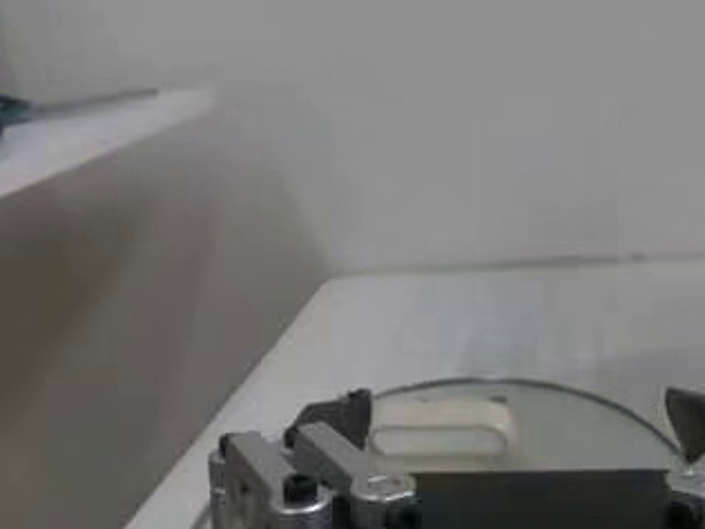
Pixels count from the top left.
depth of the cover seen at (476, 427) (inches) ... 14.6
far object pixel (663, 369) vs pixel (23, 340) ... pixel (23, 340)
the cover seen at (476, 427) distance from pixel (570, 63) (inches) ... 16.0
